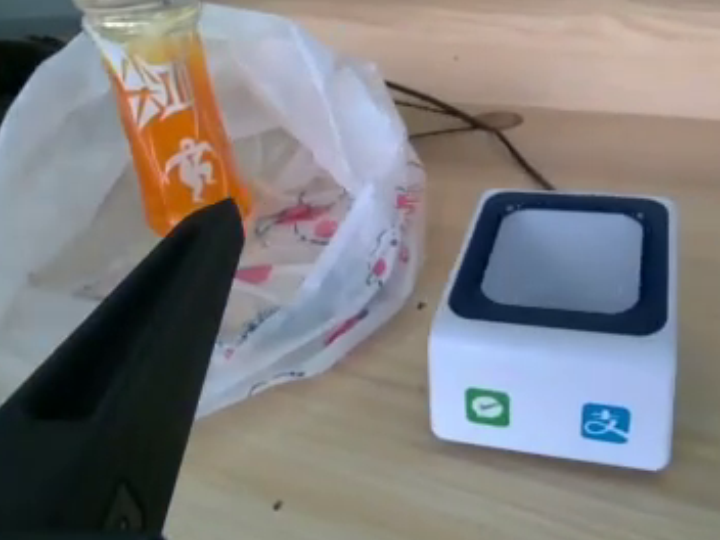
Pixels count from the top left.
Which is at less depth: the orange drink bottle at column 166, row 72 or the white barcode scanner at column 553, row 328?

the white barcode scanner

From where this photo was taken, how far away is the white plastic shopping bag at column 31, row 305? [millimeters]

391 millimeters

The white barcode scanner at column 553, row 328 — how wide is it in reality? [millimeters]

96 millimeters

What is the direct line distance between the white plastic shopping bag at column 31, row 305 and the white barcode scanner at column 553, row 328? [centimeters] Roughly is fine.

31 centimeters

